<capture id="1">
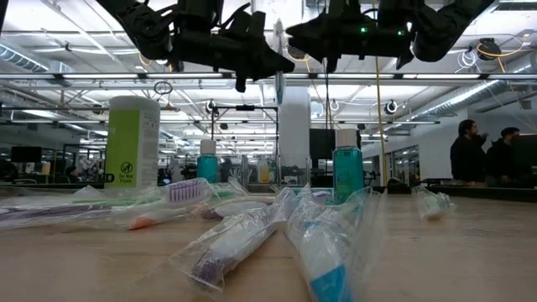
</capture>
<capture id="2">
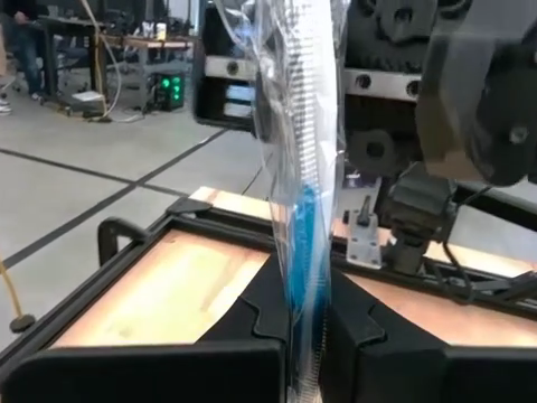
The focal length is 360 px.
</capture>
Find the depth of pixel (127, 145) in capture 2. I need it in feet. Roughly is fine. 11 feet.
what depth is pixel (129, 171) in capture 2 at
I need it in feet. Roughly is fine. 9 feet.
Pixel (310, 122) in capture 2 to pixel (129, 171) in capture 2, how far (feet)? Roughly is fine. 10 feet.
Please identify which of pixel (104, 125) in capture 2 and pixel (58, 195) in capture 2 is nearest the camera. Pixel (58, 195) in capture 2.
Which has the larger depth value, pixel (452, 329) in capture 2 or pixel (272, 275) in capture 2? Pixel (452, 329) in capture 2.
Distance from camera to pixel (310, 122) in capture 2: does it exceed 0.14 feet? Yep.
